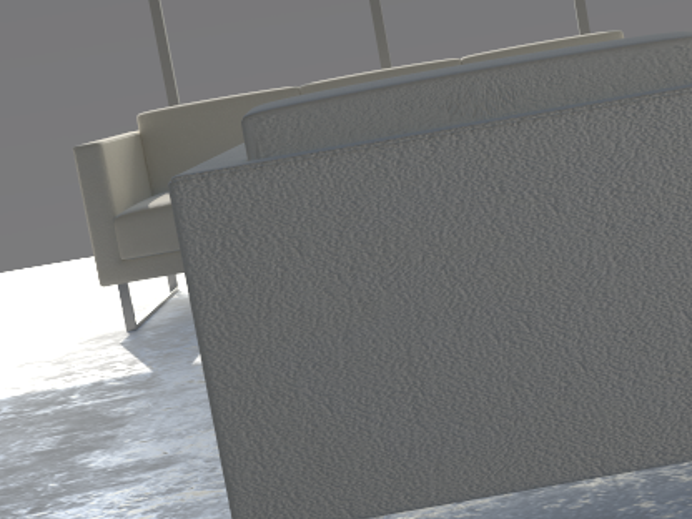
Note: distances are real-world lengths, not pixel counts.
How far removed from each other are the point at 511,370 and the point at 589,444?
129 millimetres

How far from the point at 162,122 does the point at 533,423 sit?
3.56 metres

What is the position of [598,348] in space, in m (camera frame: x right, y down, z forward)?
(0.30, 0.10, 1.72)

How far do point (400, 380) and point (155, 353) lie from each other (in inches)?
98.0

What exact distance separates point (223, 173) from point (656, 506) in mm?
817

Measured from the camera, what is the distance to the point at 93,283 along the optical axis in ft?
20.0

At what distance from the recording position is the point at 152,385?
12.1 ft

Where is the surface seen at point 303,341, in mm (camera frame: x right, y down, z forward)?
(-48, 95, 1736)

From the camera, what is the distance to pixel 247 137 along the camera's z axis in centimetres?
177

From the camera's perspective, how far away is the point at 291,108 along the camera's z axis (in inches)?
69.5

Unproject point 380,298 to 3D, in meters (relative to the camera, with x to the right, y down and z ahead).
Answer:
(0.04, 0.05, 1.72)

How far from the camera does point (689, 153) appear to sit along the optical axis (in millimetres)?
1678

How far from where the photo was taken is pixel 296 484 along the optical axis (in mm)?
1759

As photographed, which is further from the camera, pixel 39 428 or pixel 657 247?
pixel 39 428

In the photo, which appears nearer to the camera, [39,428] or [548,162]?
[548,162]

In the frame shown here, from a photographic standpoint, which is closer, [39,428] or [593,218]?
[593,218]

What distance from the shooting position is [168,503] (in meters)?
2.60

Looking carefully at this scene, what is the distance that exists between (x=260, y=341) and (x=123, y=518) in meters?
0.93

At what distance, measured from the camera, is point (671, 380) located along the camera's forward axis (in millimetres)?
1717

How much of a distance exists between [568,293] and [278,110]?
407mm

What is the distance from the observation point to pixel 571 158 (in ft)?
5.54
